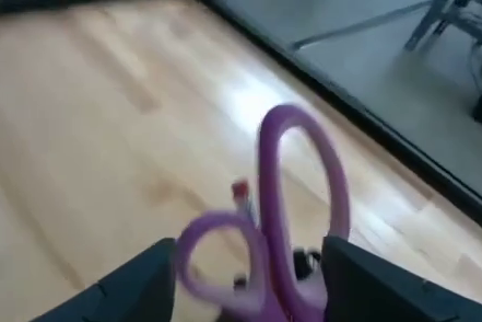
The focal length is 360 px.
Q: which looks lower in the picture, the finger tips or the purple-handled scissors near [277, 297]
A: The purple-handled scissors near [277, 297] is lower in the picture.
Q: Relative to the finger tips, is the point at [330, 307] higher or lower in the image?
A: The point at [330, 307] is lower in the image.
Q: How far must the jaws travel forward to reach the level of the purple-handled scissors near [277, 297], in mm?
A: Roughly 24 mm.
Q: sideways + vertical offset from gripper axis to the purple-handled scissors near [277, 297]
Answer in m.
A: Shift 0.011 m to the right and 0.031 m down.
